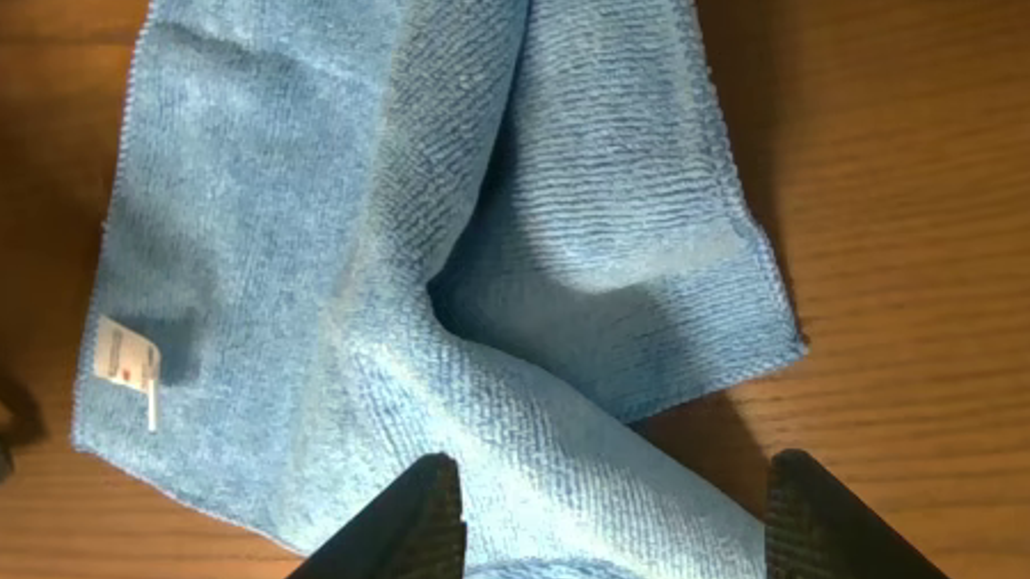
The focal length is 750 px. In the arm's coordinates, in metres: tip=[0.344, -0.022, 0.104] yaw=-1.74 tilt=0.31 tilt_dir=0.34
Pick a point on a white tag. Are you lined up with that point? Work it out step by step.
White tag: pixel (124, 355)
Spot straight below the gripper: (669, 305)
Gap right in the picture ≈ -0.175 m
Gap up in the picture ≈ -0.025 m
Picture right, in the arm's axes = (cos(yaw), sin(yaw)) = (cos(-1.74), sin(-1.74)) = (-0.168, -0.986)
Picture up, in the arm's axes = (-sin(yaw), cos(yaw)) = (0.986, -0.168)
Move = gap right × picture right + gap up × picture up = -0.175 × (-0.168, -0.986) + (-0.025) × (0.986, -0.168) = (0.005, 0.177) m
Target = tip + move = (0.344, -0.022) + (0.005, 0.177) = (0.349, 0.155) m
Distance to move = √(0.005² + 0.177²) = 0.177 m
Lined up (within 0.02 m)? 0.177 ≥ 0.02, so no
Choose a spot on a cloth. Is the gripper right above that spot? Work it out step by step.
Cloth: pixel (436, 264)
Spot straight below the gripper: (669, 305)
Gap right in the picture ≈ -0.056 m
Gap up in the picture ≈ 0.015 m
Picture right, in the arm's axes = (cos(yaw), sin(yaw)) = (cos(-1.74), sin(-1.74)) = (-0.168, -0.986)
Picture up, in the arm's axes = (-sin(yaw), cos(yaw)) = (0.986, -0.168)
Move = gap right × picture right + gap up × picture up = -0.056 × (-0.168, -0.986) + 0.015 × (0.986, -0.168) = (0.024, 0.053) m
Target = tip + move = (0.344, -0.022) + (0.024, 0.053) = (0.368, 0.031) m
Distance to move = √(0.024² + 0.053²) = 0.058 m
Lined up (within 0.02 m)? 0.058 ≥ 0.02, so no
